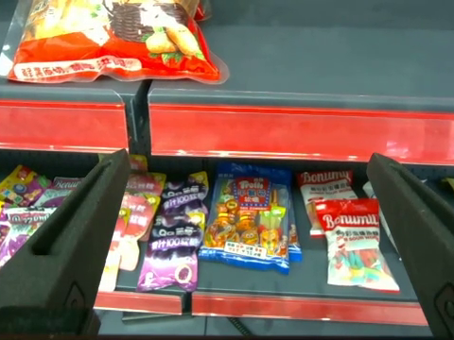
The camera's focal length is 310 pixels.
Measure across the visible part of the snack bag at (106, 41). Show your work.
Physical span ≈ 17.6 cm
Endpoints: (6, 40), (204, 42)
Span in pixels = √((204 - 6)² + (42 - 40)²) = 198 px
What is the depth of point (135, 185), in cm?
54.0
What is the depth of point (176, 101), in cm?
24.0
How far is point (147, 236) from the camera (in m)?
0.48
